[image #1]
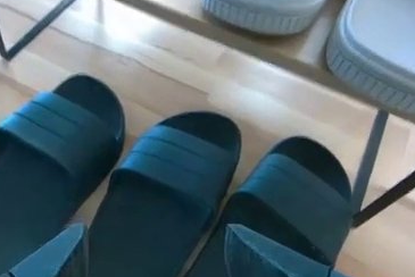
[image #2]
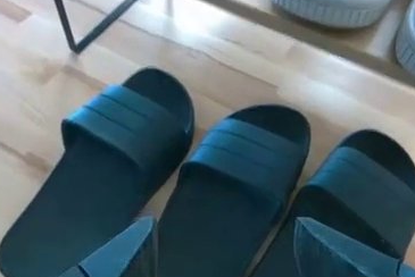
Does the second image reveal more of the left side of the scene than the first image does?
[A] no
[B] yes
B

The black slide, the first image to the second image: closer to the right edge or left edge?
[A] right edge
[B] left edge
A

